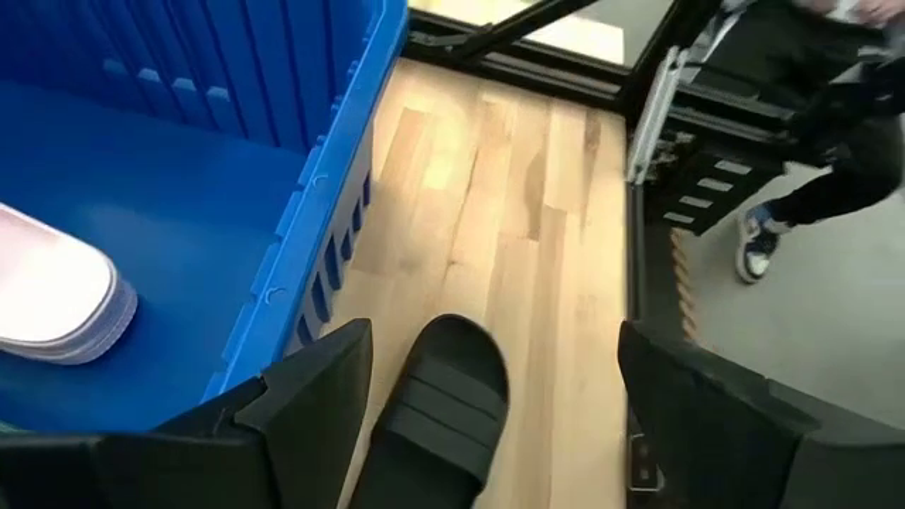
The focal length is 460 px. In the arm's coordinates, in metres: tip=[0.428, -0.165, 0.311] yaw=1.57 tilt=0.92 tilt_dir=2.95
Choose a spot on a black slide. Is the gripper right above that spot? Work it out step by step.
Black slide: pixel (439, 430)
Where the gripper would land: (387, 472)
Error right in the picture ≈ 0.031 m
Error up in the picture ≈ 0.025 m
Picture right, in the arm's axes = (cos(yaw), sin(yaw)) = (cos(1.57), sin(1.57)) = (0.001, 1.000)
Picture up, in the arm's axes = (-sin(yaw), cos(yaw)) = (-1.000, 0.001)
Move = error right × picture right + error up × picture up = 0.031 × (0.001, 1.000) + 0.025 × (-1.000, 0.001) = (-0.025, 0.031) m
New position = tip + move = (0.428, -0.165) + (-0.025, 0.031) = (0.403, -0.134) m
Length of the move = √((-0.025)² + 0.031²) = 0.040 m
Lined up (within 0.02 m)? 0.040 ≥ 0.02, so no
